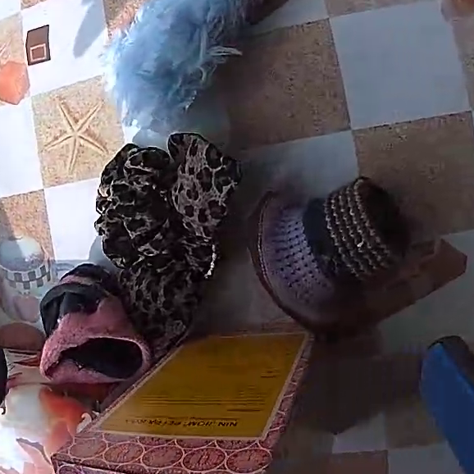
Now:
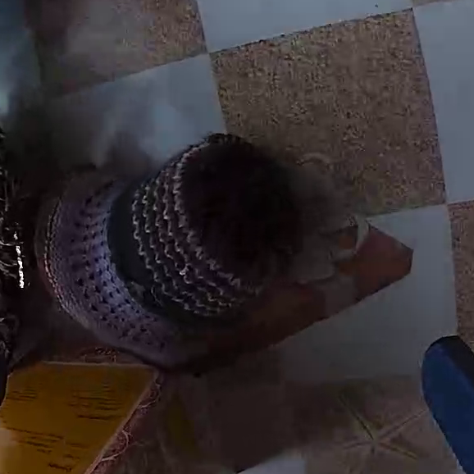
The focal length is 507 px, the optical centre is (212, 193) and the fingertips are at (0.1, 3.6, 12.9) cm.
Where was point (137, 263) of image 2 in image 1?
[329, 244]
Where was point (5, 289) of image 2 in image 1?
[193, 278]
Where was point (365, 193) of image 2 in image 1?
[440, 220]
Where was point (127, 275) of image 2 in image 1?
[320, 252]
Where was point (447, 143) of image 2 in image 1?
out of view
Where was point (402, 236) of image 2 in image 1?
[461, 247]
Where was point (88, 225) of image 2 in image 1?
[284, 226]
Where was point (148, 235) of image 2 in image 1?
[339, 227]
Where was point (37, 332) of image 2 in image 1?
[200, 314]
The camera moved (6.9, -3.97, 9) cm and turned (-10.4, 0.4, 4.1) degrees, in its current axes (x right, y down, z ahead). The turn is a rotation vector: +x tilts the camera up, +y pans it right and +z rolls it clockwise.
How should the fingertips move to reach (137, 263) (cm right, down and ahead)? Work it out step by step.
In image 1: (329, 244)
Lens distortion: small
With the camera's turn undone = (329, 244) rotated by (10.4, -0.4, -4.1) degrees = (325, 143)
Shift in x = 325 - 137 = 188 px
Pixels from centre = 325 - 212 = 113 px
Depth = (focal length * move right - pixels from centre * move ahead) / shift = (507 * 6.9 - 113 * 9) / 188 = (3498.3 - 1017) / 188 = 2481.3 / 188 = 13.2 cm
Right of the camera = (x - centre x) * depth / focal length = (137 - 212) * 13.2 / 507 = -2.0 cm
Down from the camera = (y - centre y) * depth / focal length = (263 - 193) * 13.2 / 507 = 1.8 cm
Offset = (right, down, depth) - fingertips = (-2.0, 1.8, 13.2) - (0.1, 3.6, 12.9) = (-2.1, -1.8, 0.3) cm
Between the fingers? maybe
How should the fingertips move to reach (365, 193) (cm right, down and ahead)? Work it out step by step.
In image 1: (440, 220)
Lens distortion: large, but it has little effect on this depth
With the camera's turn undone = (440, 220) rotated by (10.4, -0.4, -4.1) degrees = (436, 111)
Shift in y = 111 - 193 = -82 px
Pixels from centre = 111 - 193 = -82 px
Depth = (focal length * move down - pixels from centre * move ahead) / shift = (507 * (-3.97) - (-82) * 9) / (-82) = (-2012.79 - (-738)) / (-82) = -1274.79 / (-82) = 15.5 cm
Right of the camera = (x - centre x) * depth / focal length = (365 - 212) * 15.5 / 507 = 4.7 cm
Down from the camera = (y - centre y) * depth / focal length = (193 - 193) * 15.5 / 507 = 0.0 cm
Offset = (right, down, depth) - fingertips = (4.7, 0.0, 15.5) - (0.1, 3.6, 12.9) = (4.6, -3.6, 2.6) cm
Between the fingers? no
